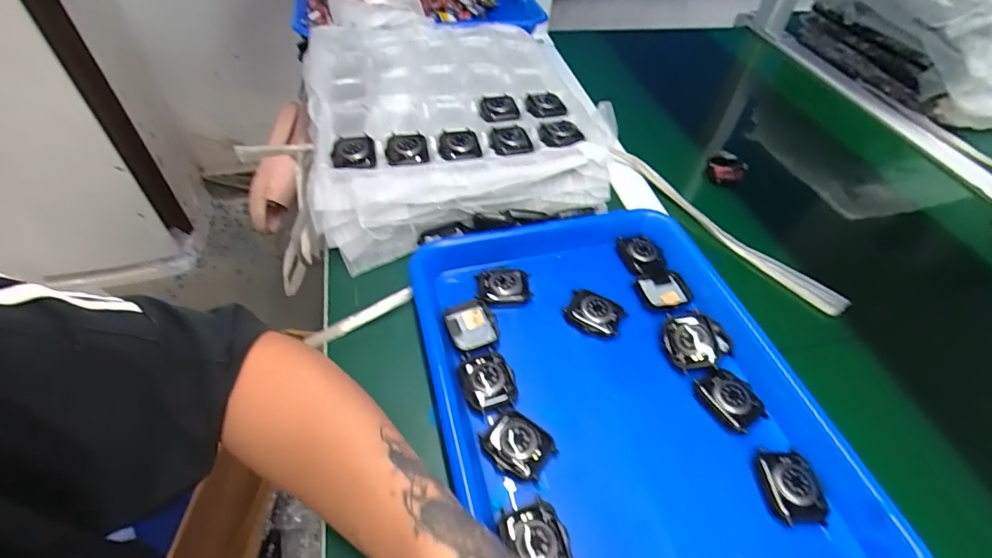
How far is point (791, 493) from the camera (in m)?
0.300
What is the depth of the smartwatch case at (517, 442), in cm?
31.5
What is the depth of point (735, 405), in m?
0.339
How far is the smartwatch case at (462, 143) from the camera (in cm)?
44.2
